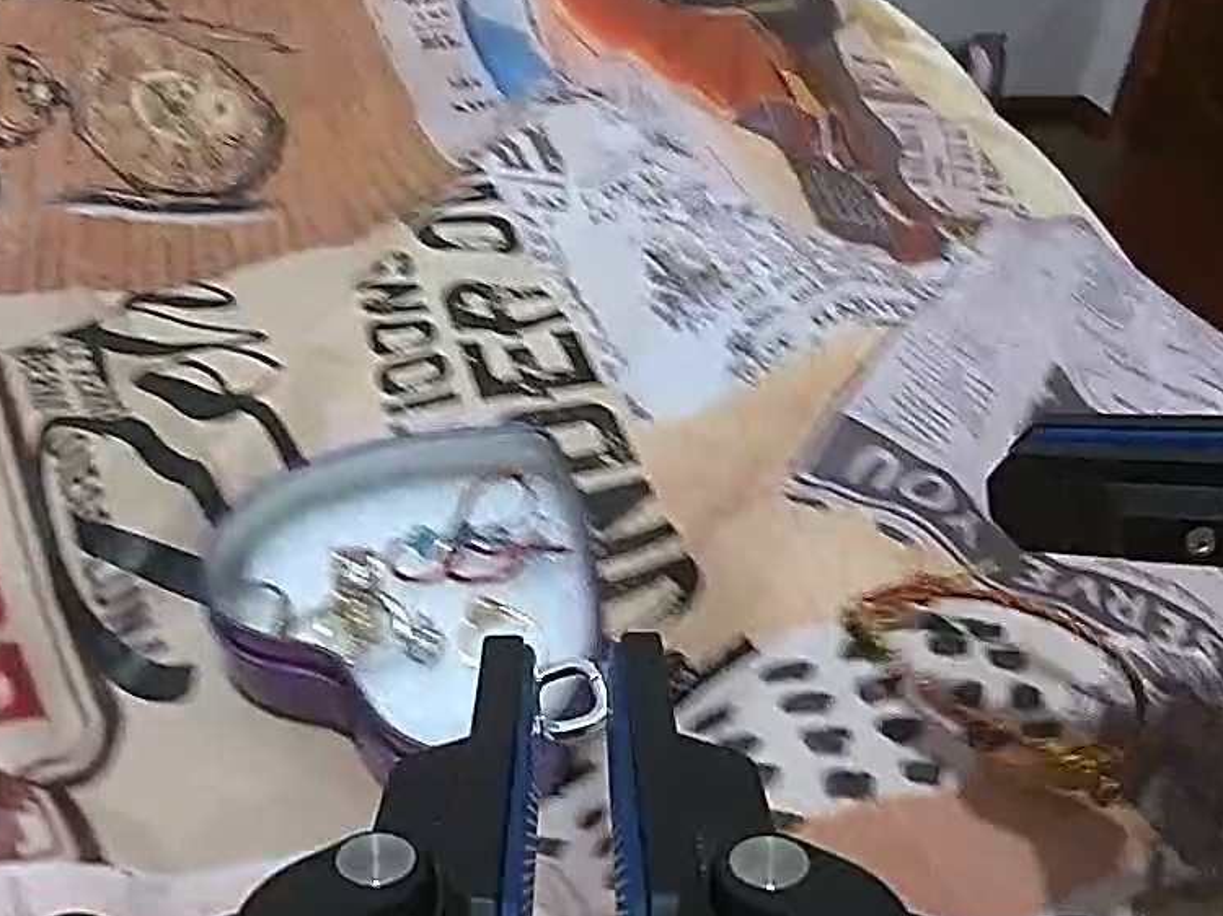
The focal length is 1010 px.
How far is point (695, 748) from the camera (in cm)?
9.7
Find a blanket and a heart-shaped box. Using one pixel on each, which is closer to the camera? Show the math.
Blanket: at (985, 341), depth ≈ 36.0 cm
Heart-shaped box: at (411, 581), depth ≈ 24.5 cm
Comparison: 24.5 < 36.0
Answer: heart-shaped box
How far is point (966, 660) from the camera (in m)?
0.220
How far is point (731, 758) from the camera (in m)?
0.096
